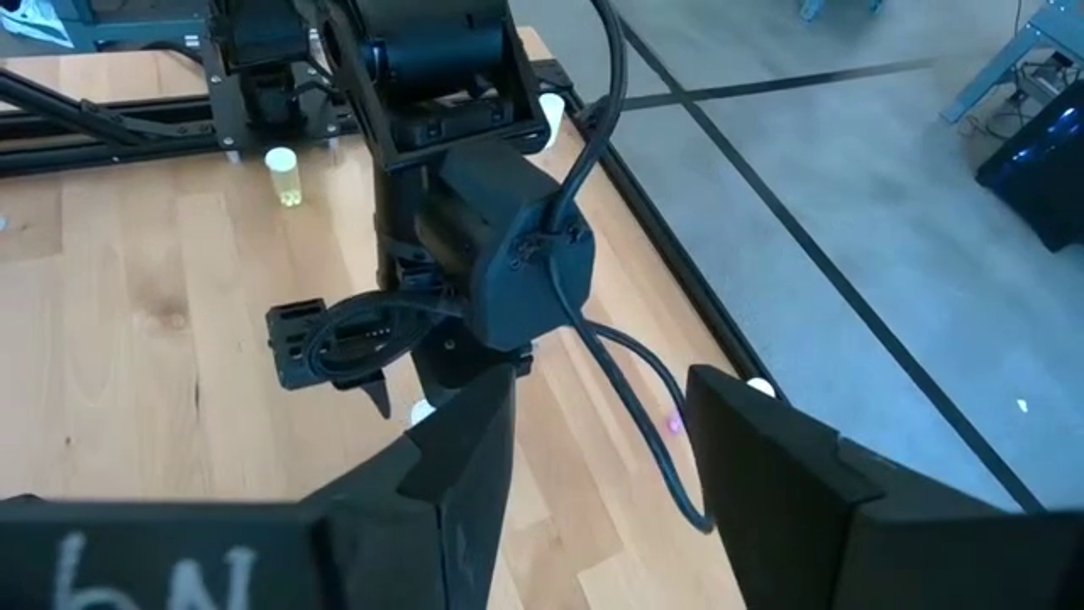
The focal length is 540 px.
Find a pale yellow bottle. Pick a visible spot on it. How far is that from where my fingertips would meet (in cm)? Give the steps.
Where the fingertips would meet: pixel (592, 391), depth ≈ 10.9 cm
Pale yellow bottle: pixel (280, 160), depth ≈ 53.0 cm
Forward = object depth − fingertip depth = 53.0 − 10.9 = 42.1 cm
Right of the fingertips ≈ -26.6 cm
Down from the fingertips ≈ -15.5 cm
Total distance = √(forward² + right² + down²) = √(42.1² + (-26.6)² + (-15.5)²) = 52.2 cm
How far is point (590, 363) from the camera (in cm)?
54.0
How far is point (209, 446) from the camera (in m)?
0.429
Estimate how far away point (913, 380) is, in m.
1.733
